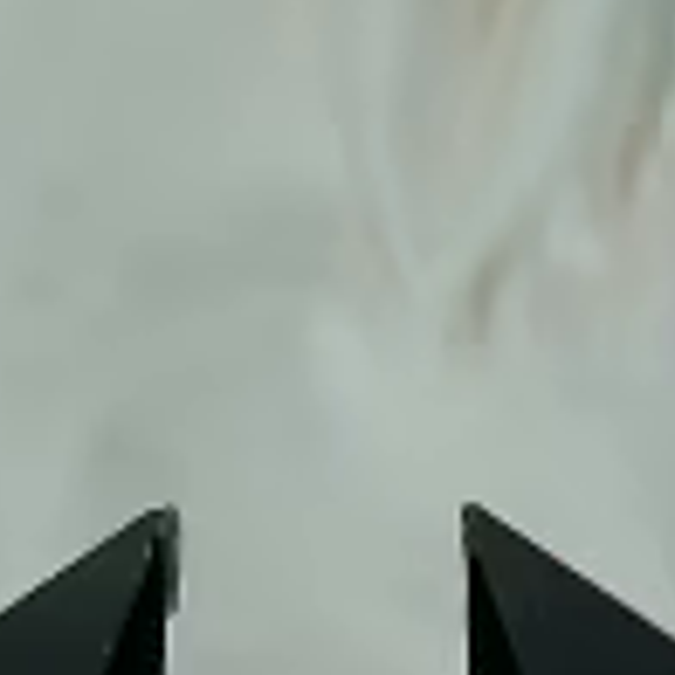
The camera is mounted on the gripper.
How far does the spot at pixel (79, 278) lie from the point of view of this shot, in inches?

14.6 inches

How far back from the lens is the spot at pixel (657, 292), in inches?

13.2 inches

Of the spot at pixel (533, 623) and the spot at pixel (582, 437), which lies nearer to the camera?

the spot at pixel (533, 623)

